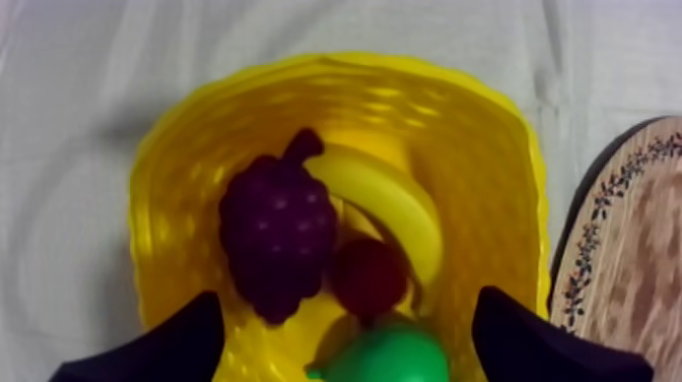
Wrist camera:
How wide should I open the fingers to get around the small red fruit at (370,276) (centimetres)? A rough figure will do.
5 cm wide.
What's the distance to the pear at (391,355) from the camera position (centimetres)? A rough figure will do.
It's 22 cm away.
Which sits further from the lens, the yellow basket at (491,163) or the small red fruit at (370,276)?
Looks like the small red fruit.
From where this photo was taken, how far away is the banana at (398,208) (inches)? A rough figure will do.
Looks like 10 in.
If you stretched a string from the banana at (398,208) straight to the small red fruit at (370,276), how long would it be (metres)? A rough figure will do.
~0.05 m
